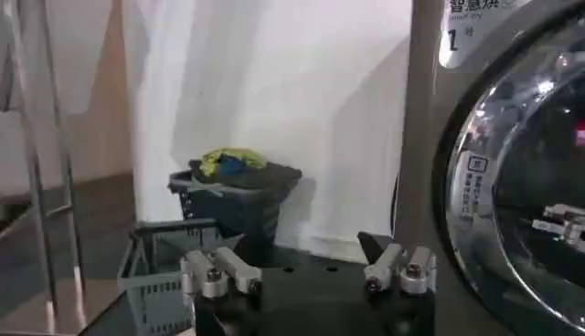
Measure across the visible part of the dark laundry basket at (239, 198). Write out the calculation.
Real span ~ 45.8 cm
Edges: (169, 184), (279, 205)
Apparent span = sqrt((279 - 169)**2 + (205 - 184)**2) = 112 px
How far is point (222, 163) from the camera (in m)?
1.128
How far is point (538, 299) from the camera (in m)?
0.457
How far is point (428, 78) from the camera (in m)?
0.496
